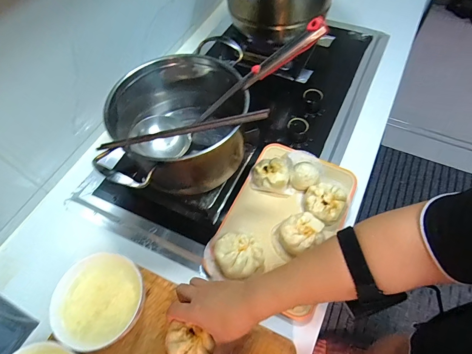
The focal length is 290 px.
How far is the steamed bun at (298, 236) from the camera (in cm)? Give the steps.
Endpoints: (280, 244), (322, 222)
True span ≈ 8.3 cm
Apparent span = √((322 − 280)² + (244 − 222)²) = 47 px
Depth = focal length × true span / apparent span = 290 × 8.3 / 47 = 51.2 cm
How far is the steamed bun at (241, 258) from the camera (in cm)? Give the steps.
Endpoints: (213, 255), (264, 256)
True span ≈ 8.5 cm
Apparent span = √((264 − 213)² + (256 − 255)²) = 51 px
Depth = focal length × true span / apparent span = 290 × 8.5 / 51 = 48.3 cm
